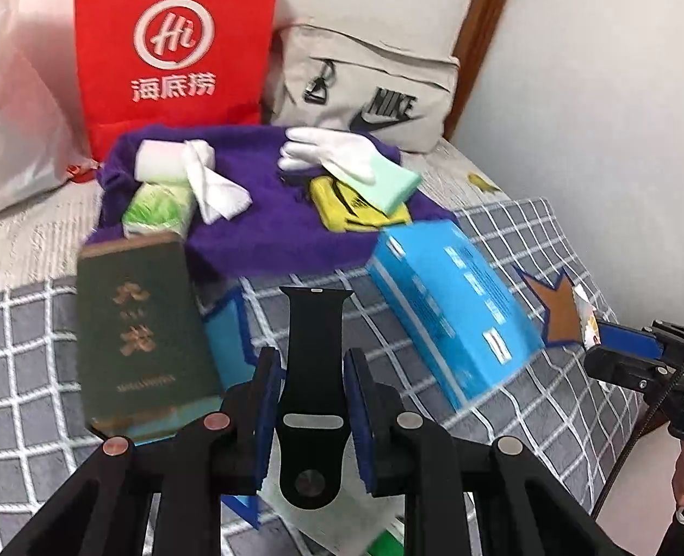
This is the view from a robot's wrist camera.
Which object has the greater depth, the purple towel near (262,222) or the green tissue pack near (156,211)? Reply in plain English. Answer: When the purple towel near (262,222) and the green tissue pack near (156,211) are compared by camera distance, the farther is the purple towel.
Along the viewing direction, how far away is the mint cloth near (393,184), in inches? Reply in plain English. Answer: From where the picture was taken, the mint cloth near (393,184) is about 14 in away.
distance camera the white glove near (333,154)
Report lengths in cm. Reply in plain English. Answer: Along the camera's viewing axis, the white glove near (333,154) is 37 cm out.
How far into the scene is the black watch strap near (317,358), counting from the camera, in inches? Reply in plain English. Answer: In camera coordinates, the black watch strap near (317,358) has a depth of 5 in.
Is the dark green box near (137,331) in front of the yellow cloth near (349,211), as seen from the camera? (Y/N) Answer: Y
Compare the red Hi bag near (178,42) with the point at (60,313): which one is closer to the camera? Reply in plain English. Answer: Out of the red Hi bag near (178,42) and the point at (60,313), closest to the camera is the point at (60,313).
